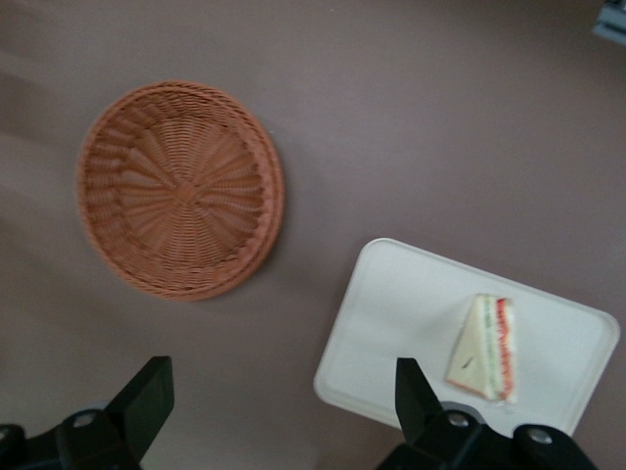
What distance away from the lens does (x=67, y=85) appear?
0.560 m

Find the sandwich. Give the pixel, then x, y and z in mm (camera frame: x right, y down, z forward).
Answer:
(486,347), at (234, 146, 517)

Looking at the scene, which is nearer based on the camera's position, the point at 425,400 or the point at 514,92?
the point at 425,400

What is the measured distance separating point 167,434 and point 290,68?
0.598m

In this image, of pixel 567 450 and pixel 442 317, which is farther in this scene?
pixel 442 317

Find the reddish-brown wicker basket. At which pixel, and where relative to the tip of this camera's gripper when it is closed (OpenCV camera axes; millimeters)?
(181, 187), offset (-182, -129, 385)

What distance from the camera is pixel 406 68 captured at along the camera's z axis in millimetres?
514

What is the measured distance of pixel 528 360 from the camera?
54.4 centimetres

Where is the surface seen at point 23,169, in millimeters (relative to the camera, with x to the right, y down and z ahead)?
(-451, -108, 582)

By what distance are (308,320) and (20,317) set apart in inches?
18.58

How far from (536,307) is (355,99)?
38.8 centimetres

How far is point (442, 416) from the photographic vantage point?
0.105 m

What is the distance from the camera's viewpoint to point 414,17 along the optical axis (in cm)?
50.5

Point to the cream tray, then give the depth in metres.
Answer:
(401, 313), 0.552 metres

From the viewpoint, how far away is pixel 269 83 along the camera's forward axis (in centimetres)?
53.2

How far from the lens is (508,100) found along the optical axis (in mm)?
507

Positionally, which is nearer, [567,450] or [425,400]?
[567,450]

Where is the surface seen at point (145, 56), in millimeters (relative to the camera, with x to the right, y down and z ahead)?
(-246, -265, 544)

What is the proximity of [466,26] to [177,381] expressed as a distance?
2.184 ft

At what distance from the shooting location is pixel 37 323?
0.611 metres
